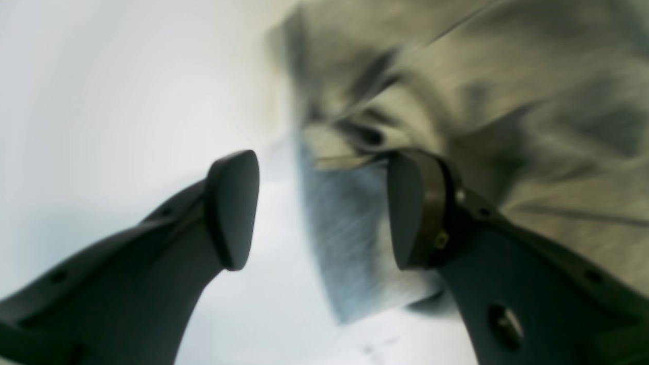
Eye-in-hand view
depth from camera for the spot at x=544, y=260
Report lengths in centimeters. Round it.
around 5 cm
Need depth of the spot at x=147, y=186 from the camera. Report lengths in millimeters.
around 175 mm
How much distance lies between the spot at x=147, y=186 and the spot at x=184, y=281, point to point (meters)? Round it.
around 0.13 m
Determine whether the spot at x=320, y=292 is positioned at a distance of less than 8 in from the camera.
yes
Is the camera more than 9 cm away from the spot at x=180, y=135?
yes
